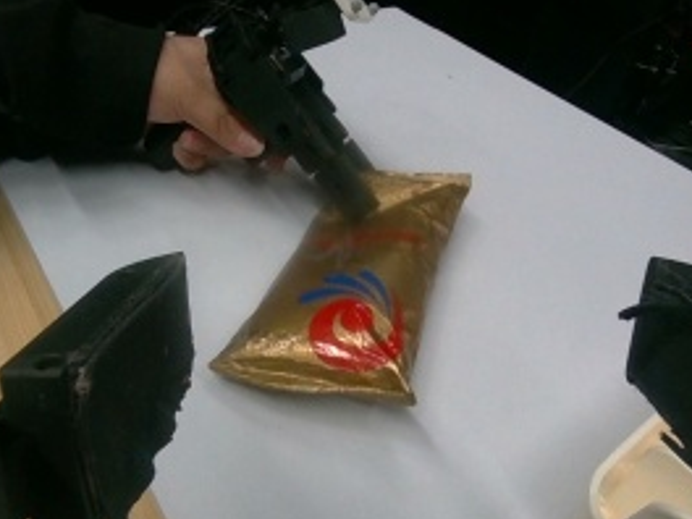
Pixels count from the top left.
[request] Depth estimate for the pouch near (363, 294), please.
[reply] ~0.279 meters.
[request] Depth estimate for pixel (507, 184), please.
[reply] ~0.439 meters.
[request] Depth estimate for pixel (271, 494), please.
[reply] ~0.235 meters.
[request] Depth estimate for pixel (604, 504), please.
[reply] ~0.197 meters.
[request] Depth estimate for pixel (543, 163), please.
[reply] ~0.472 meters.
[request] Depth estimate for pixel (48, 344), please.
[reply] ~0.066 meters.
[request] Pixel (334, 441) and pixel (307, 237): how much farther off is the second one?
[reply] ~0.078 meters.
